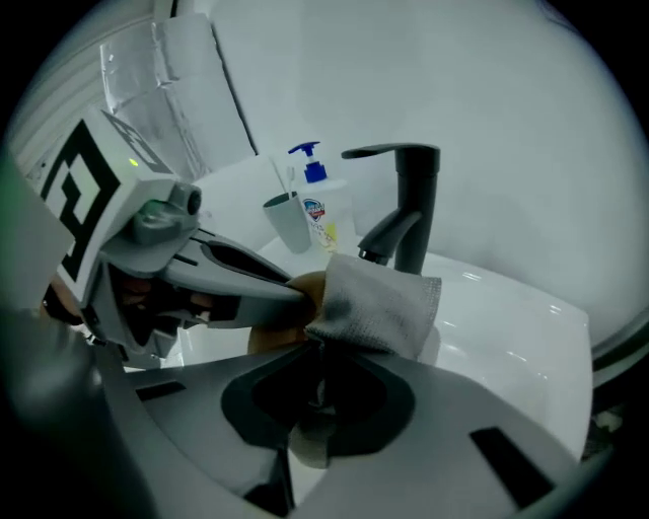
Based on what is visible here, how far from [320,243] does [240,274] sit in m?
0.202

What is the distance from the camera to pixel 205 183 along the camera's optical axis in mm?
307

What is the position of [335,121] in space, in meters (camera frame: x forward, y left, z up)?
(0.222, -0.019, 0.255)

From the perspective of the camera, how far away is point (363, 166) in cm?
24.8

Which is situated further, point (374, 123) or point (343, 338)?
point (374, 123)

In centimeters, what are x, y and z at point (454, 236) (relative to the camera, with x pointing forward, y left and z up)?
(20.5, -21.3, 3.9)

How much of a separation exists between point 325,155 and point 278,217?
0.164m

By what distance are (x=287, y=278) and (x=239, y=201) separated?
1.212 feet

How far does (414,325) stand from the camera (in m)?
0.085

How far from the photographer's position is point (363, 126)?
20.0 cm

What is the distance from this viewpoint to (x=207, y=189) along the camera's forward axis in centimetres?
31.4

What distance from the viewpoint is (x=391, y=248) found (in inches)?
4.15

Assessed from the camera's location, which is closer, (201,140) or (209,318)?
(209,318)

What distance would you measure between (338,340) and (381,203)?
0.255m

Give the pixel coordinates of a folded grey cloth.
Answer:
(377, 303)

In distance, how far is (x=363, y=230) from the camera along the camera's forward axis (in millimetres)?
333

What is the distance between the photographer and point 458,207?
7.03 inches

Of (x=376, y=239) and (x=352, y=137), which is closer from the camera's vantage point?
(x=376, y=239)
